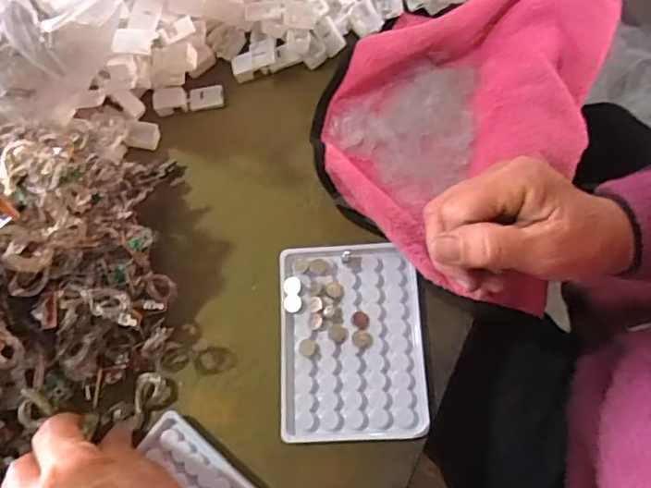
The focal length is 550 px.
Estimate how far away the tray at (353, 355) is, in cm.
37.4
